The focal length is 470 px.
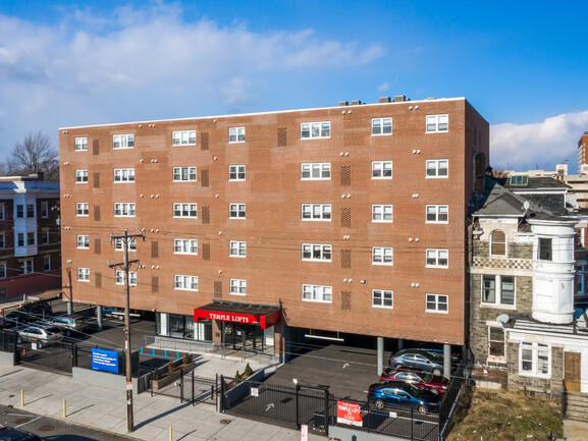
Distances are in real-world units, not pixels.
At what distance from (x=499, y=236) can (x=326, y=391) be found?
57.0 feet

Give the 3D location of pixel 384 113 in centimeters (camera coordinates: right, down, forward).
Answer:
(647, -764, 3364)

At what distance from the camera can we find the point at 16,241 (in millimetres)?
59234

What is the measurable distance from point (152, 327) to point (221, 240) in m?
13.7

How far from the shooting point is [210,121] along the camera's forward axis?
39166 millimetres

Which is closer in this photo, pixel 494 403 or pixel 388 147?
pixel 494 403

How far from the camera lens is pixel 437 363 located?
32.7 m

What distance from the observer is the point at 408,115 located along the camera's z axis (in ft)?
108

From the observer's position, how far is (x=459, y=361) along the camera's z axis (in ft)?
110

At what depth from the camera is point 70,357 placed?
35093mm

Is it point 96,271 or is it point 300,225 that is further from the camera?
point 96,271

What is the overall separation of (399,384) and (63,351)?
25380 mm

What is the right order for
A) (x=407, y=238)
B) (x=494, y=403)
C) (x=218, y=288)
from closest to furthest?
1. (x=494, y=403)
2. (x=407, y=238)
3. (x=218, y=288)

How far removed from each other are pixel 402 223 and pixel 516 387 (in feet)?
41.3

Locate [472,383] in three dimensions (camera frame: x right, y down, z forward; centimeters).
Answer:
(1170, 1069, 3097)

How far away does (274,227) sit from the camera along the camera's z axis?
122ft

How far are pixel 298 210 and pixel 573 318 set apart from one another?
20.1 meters

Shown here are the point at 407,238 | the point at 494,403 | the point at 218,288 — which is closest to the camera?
the point at 494,403

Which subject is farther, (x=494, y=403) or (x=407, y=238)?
(x=407, y=238)

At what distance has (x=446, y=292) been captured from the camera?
32.1 meters

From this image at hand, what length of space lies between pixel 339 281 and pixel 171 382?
13720 mm

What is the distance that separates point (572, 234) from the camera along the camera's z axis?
31.0m

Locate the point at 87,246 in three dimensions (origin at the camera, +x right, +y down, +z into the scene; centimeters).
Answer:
(-1969, 252, 4463)
